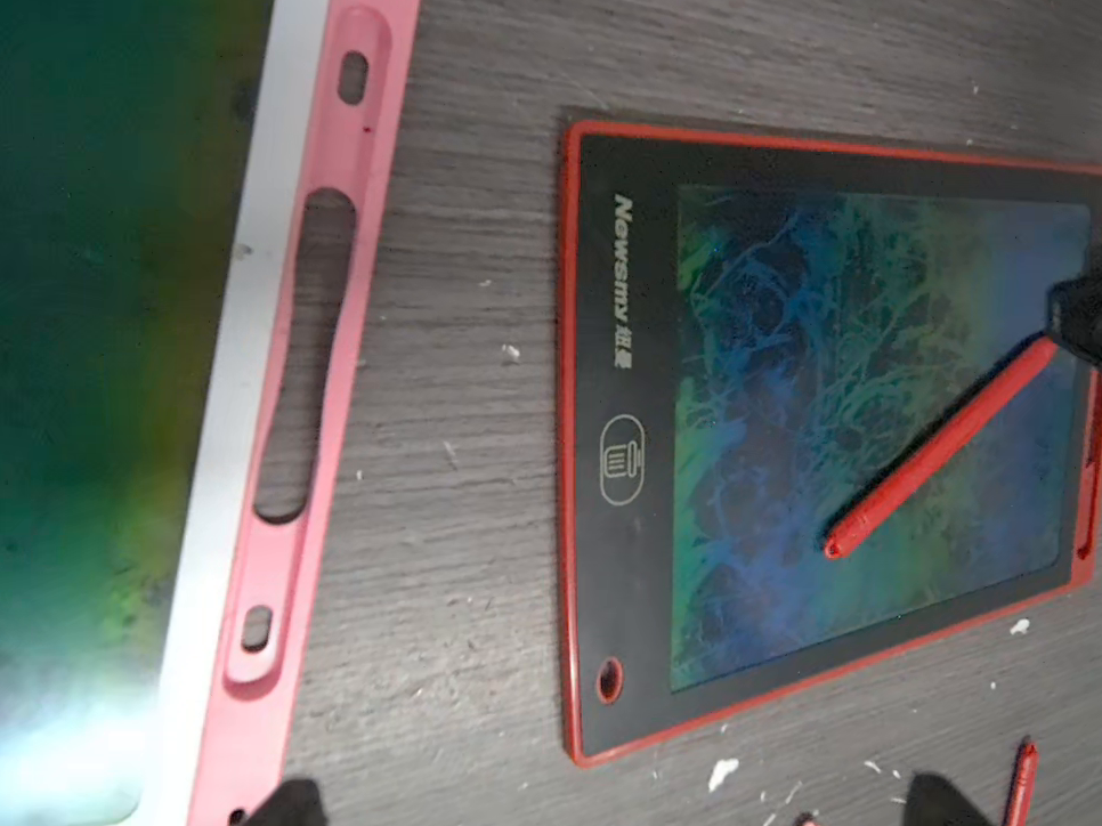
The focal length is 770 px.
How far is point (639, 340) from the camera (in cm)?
17.8
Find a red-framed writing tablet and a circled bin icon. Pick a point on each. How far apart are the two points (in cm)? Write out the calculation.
Red-framed writing tablet: at (788, 396), depth ≈ 20.4 cm
Circled bin icon: at (622, 458), depth ≈ 18.1 cm
Offset across the image ≈ 4.7 cm
Depth offset = 20.4 - 18.1 = 2.3 cm
Total distance = √(offset across the image² + depth offset²) = √(4.7² + 2.3²) = 5.2 cm
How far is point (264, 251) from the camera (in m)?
0.137
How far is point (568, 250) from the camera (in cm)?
16.7
